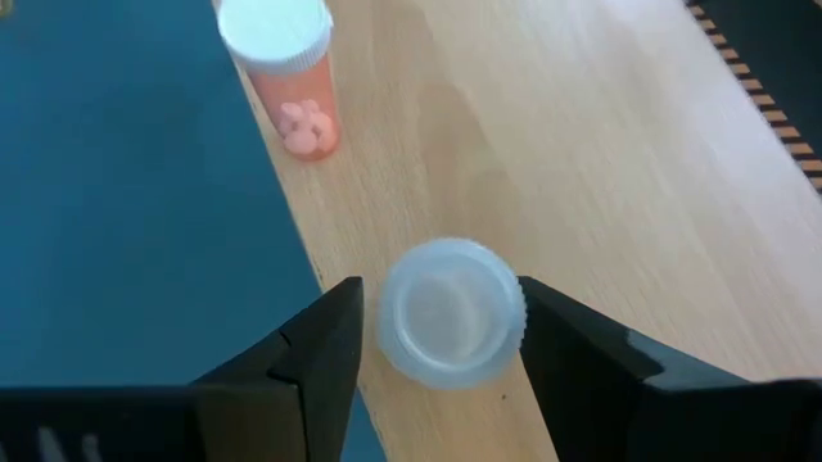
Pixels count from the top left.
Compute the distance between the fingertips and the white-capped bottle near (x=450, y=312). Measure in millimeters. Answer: around 17 millimetres
